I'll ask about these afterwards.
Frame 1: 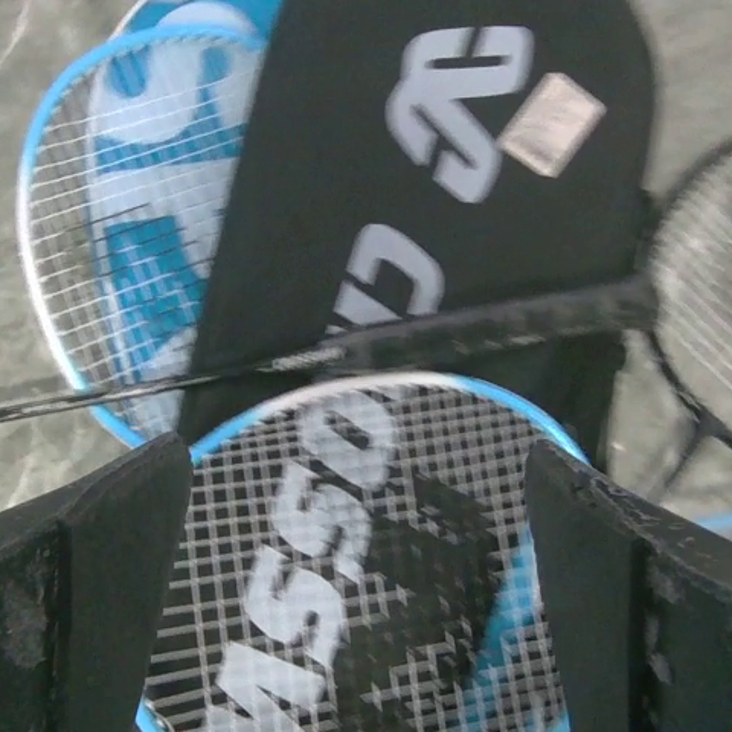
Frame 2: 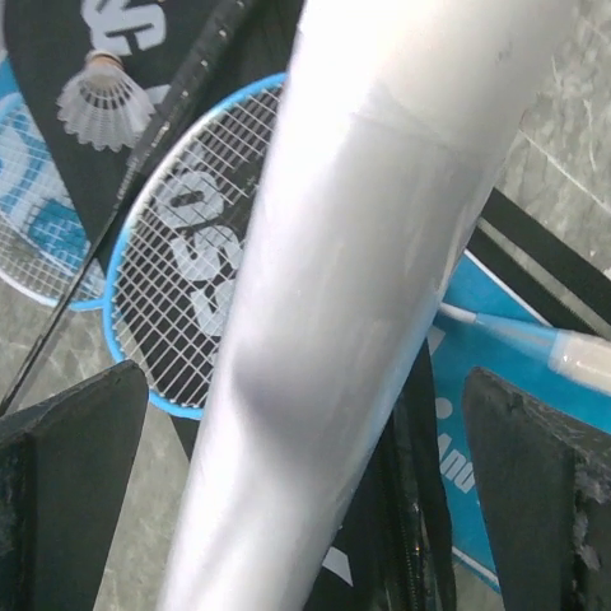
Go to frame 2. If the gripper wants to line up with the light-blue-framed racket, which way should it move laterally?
Left
